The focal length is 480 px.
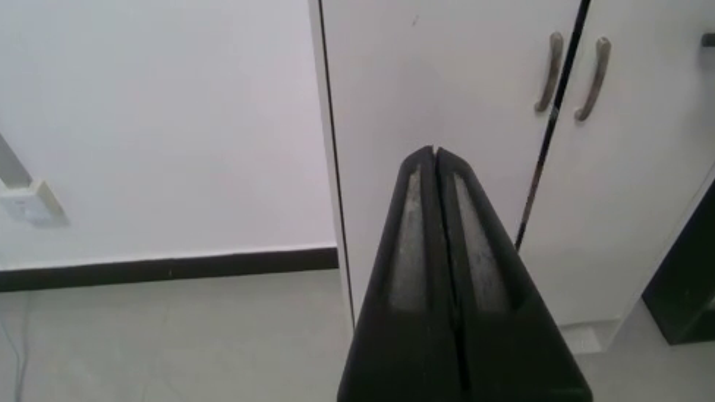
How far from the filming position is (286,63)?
2.431ft

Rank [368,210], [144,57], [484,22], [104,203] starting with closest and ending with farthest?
[484,22]
[368,210]
[144,57]
[104,203]

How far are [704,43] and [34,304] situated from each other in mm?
1257

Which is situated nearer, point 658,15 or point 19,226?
point 658,15

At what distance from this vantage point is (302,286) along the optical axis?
3.481 ft

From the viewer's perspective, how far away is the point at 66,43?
71.2cm

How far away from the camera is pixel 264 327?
3.303 feet

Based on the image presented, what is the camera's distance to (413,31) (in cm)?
42.5

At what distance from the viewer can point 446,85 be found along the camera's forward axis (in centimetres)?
46.7

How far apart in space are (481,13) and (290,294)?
2.543ft

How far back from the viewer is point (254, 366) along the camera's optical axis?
95.7cm

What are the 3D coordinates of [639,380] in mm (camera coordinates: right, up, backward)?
(549, -350, -901)

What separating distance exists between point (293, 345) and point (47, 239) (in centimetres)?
52.8

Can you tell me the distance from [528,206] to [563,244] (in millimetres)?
109

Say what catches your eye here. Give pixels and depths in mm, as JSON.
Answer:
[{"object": "cabinet", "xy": [440, 90], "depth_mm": 471}]

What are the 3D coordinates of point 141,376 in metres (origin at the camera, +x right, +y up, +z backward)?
(-0.410, -0.333, -0.959)

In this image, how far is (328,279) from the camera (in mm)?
1071

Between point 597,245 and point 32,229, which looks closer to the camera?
point 597,245
